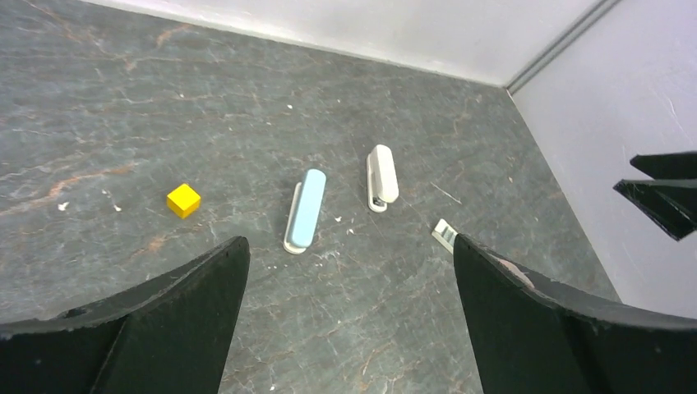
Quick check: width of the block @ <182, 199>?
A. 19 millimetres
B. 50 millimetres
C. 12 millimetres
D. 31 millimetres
D
